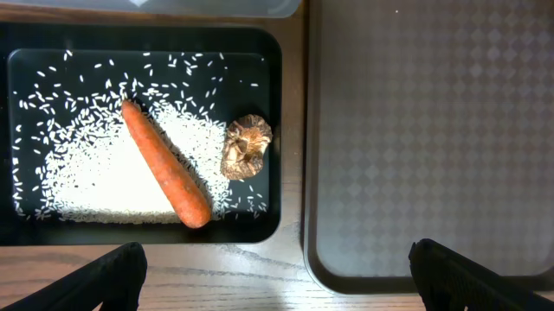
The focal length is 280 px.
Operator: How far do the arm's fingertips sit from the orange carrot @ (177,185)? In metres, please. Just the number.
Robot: 0.182
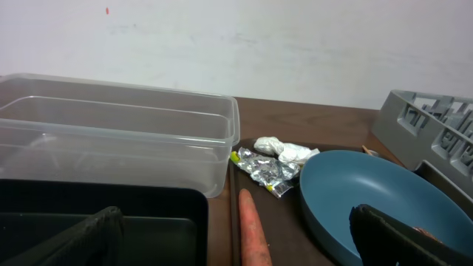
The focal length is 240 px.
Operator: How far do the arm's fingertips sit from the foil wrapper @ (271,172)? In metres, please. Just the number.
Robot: 0.260
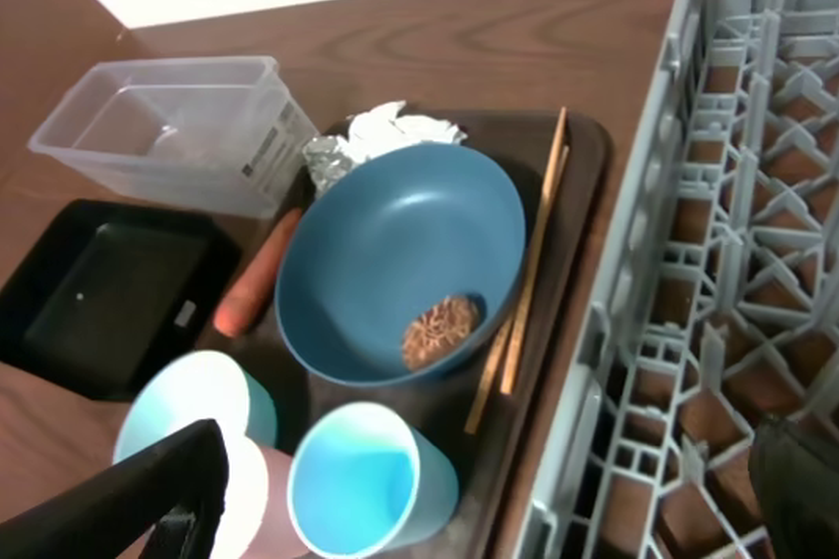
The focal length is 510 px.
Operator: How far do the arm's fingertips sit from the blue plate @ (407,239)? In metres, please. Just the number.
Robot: 0.351
